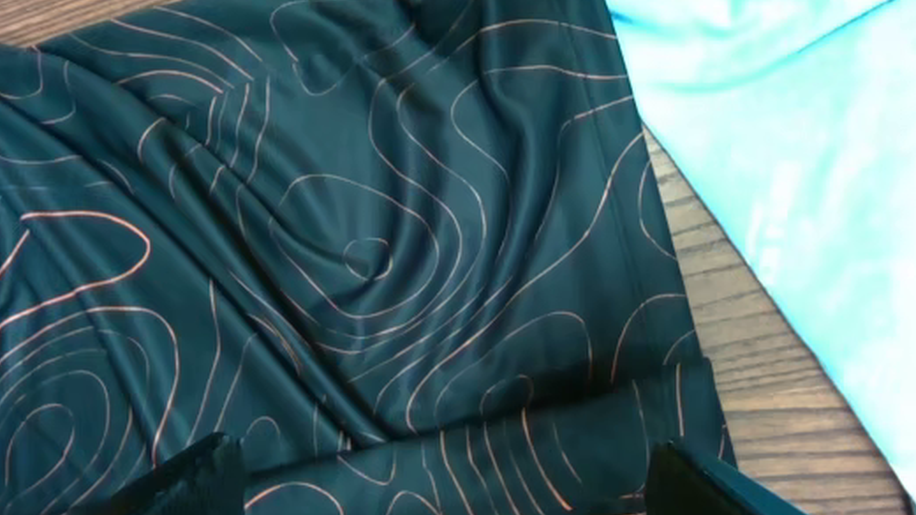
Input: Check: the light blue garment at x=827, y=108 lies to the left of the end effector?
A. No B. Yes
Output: A
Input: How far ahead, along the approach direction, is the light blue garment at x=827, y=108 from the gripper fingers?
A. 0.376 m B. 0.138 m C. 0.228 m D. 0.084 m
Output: B
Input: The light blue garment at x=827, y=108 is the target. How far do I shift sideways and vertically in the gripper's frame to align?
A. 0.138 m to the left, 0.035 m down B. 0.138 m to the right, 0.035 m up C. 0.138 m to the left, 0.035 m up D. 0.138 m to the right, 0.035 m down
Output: B
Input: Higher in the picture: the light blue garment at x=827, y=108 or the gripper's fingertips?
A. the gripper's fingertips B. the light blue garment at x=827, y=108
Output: B
